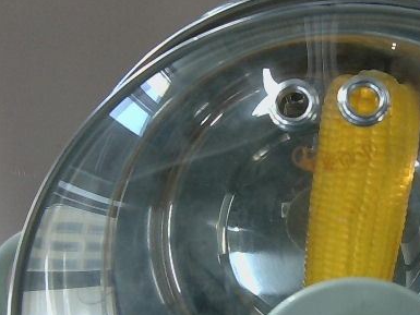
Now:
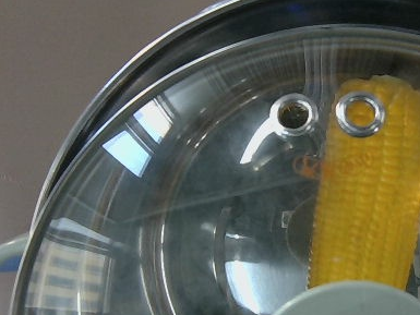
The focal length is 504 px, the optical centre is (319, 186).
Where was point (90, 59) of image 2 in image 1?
[97, 60]
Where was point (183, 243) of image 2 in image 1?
[189, 229]
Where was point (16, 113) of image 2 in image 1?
[29, 112]
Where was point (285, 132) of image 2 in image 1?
[284, 122]
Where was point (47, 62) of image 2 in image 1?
[58, 64]
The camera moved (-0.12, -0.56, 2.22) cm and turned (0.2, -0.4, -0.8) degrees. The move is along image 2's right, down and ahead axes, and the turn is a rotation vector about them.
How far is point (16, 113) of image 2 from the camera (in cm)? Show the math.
Same point in image 1: (29, 112)
Lens distortion: small
With the camera's turn undone = (29, 112) rotated by (-0.2, 0.4, 0.8) degrees = (35, 110)
Parallax in x = 35 - 16 = 19 px
Pixels from centre = 35 - 319 = -284 px
Depth = (focal length · move right - pixels from centre · move ahead) / parallax = (504 · (-0.12) - (-284) · 2.22) / 19 = (-60.48 - (-630.48)) / 19 = 570 / 19 = 30.0 cm
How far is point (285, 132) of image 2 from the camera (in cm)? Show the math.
Same point in image 1: (284, 122)
Lens distortion: small
With the camera's turn undone = (284, 122) rotated by (-0.2, 0.4, 0.8) degrees = (288, 123)
Parallax in y = 123 - 132 = -9 px, too small to triangulate
Depth ≈ 24.1 cm
